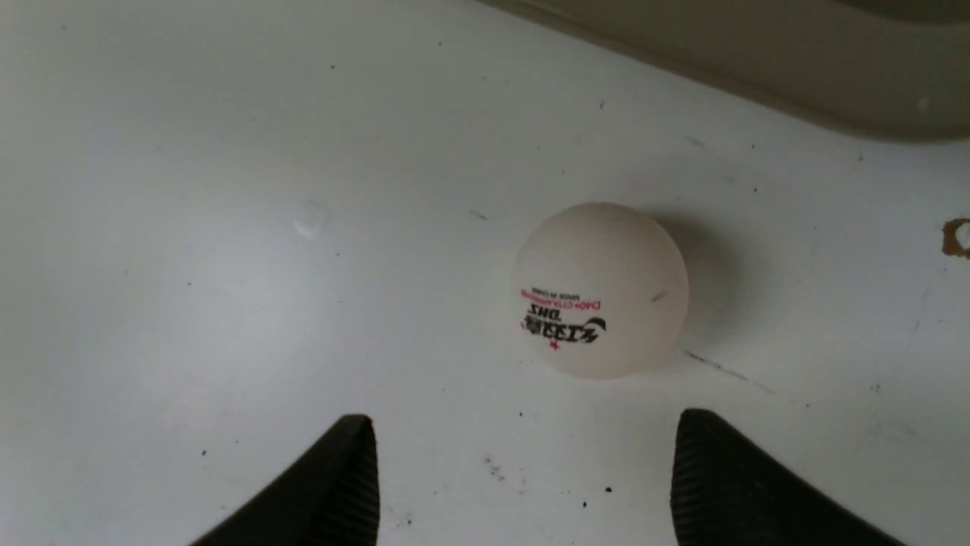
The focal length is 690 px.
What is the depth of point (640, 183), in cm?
17.8
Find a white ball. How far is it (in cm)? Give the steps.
Position in the image: (602, 280)
Edge pixels: (600, 202), (600, 380)
Size in pixels = 380 - 202 = 178 px
Physical size ≈ 4.0 cm
Depth = focal length × physical size / size in pixels = 690 × 4.0 / 178 = 15.5 cm
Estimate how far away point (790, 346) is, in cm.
17.1
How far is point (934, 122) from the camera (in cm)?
16.7
